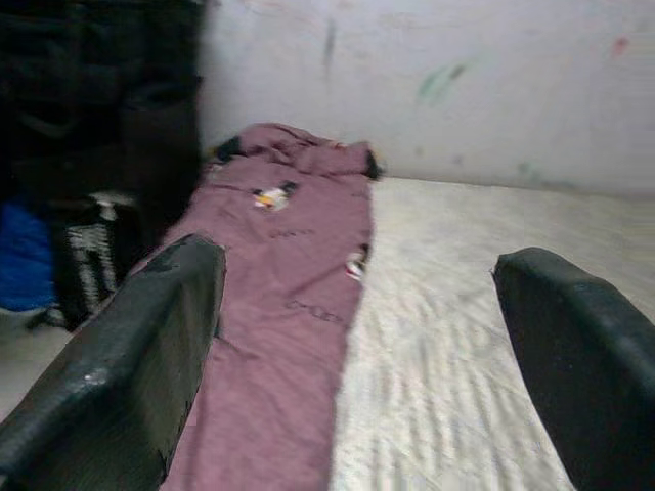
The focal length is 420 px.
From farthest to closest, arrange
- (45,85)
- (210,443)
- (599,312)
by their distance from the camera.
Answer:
(45,85) > (210,443) > (599,312)

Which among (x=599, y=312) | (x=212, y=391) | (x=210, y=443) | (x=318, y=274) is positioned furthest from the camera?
(x=318, y=274)

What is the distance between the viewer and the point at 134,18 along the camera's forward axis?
834 millimetres

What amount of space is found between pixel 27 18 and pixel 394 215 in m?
0.869

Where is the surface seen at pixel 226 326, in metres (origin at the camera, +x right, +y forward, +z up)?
(-0.150, 0.627, -0.129)

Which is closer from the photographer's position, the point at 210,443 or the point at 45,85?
the point at 210,443

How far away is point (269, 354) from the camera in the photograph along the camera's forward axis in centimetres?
58.5

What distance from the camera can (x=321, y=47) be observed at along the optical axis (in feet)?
3.755

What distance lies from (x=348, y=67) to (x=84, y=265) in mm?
902

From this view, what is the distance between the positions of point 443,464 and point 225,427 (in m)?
0.260

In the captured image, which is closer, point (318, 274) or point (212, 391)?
point (212, 391)

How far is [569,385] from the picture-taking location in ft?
0.238

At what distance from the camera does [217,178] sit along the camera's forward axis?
1.119 meters

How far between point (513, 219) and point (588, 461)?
1.070m

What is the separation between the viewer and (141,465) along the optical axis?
0.210ft

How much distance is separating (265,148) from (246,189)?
0.212 m

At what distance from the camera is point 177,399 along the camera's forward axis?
0.074m

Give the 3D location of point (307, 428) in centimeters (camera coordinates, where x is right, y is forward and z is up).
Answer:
(-2.3, 49.4, -22.1)

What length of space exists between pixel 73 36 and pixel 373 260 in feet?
2.440

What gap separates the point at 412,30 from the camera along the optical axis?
1.091 metres

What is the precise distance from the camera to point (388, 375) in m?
0.598

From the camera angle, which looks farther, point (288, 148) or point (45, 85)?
point (288, 148)

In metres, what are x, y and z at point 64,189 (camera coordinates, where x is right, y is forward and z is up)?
(-0.648, 1.032, 0.127)
